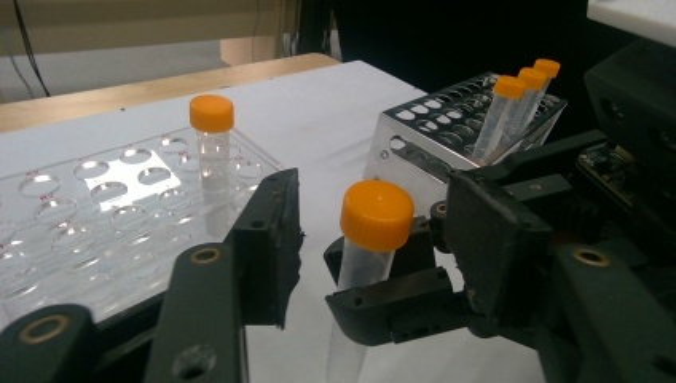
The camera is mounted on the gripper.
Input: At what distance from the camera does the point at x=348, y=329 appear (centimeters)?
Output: Roughly 11.4 centimeters from the viewpoint.
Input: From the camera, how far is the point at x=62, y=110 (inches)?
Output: I'd estimate 15.3 inches.
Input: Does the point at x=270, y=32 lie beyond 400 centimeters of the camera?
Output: No
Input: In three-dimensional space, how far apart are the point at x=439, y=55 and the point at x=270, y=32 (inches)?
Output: They're about 38.2 inches apart.
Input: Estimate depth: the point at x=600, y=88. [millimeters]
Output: Depth: 119 millimeters.
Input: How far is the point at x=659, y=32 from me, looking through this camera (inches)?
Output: The depth is 3.7 inches.
